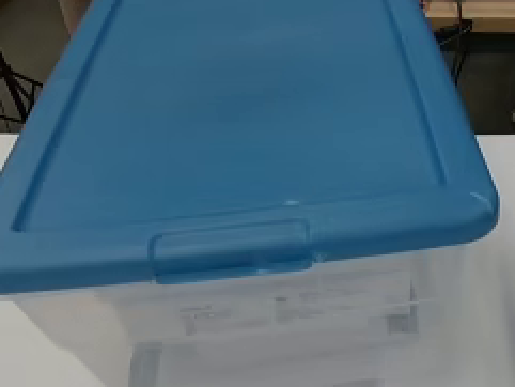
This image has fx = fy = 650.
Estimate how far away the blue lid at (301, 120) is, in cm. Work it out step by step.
Physical span ≈ 28.9 cm
Edge pixels: (20, 140), (461, 110)
Apparent span = √((461 - 20)² + (140 - 110)²) = 442 px
Depth = focal length · physical span / apparent span = 650 · 28.9 / 442 = 42.5 cm
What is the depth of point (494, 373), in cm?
51.7
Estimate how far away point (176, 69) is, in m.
0.52
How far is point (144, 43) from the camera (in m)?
0.55
